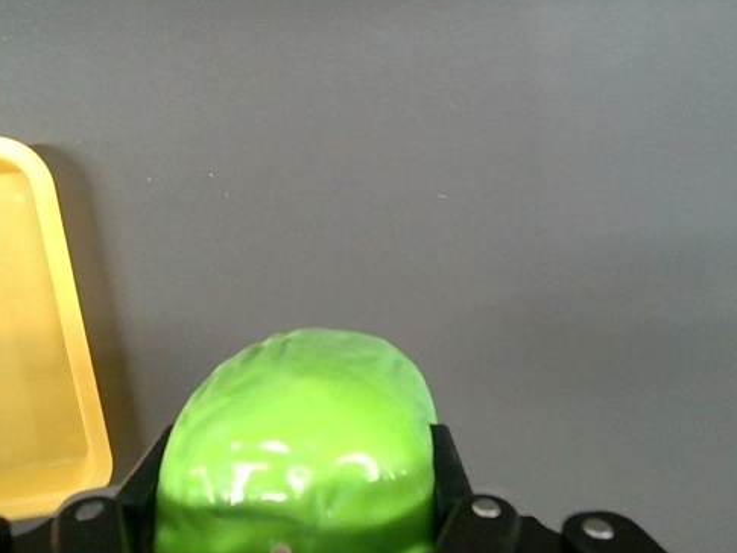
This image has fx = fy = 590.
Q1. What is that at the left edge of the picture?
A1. It is a yellow plastic tray with rounded corners, only partly in view.

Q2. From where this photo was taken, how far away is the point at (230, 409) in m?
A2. 0.137 m

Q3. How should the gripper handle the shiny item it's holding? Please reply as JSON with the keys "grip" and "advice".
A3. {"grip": "gentle but secure", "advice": "Keep a steady hold on both sides, since the glossy surface may be slippery, and move slowly."}

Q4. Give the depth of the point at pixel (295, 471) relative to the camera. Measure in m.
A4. 0.125 m

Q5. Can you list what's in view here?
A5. Yellow tray, shiny green rounded object, black gripper, grey surface

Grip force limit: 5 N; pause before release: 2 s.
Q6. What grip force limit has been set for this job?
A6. The grip force limit is set to 5 N.

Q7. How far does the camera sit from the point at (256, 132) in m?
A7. 0.405 m

